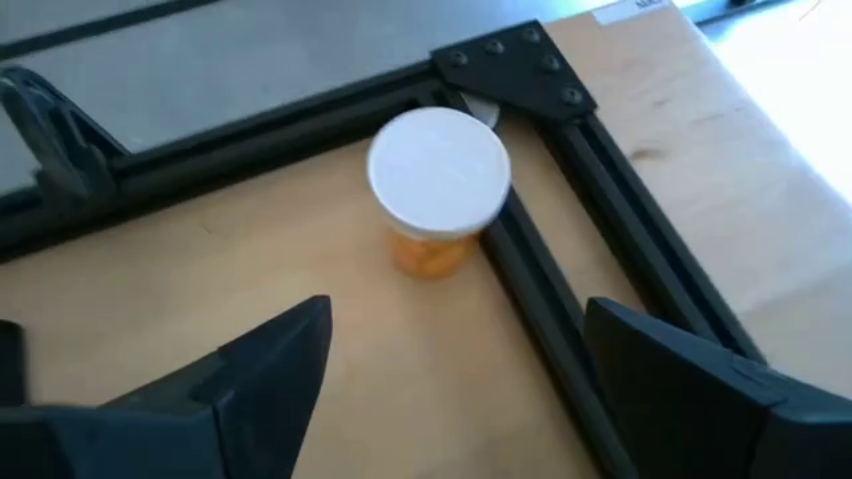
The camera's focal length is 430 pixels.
the white cap at (439,173) separation from fingertips = 2 in
hand move to the black frame rail at (104,185) = Left by 6 in / up by 1 in / forward by 3 in
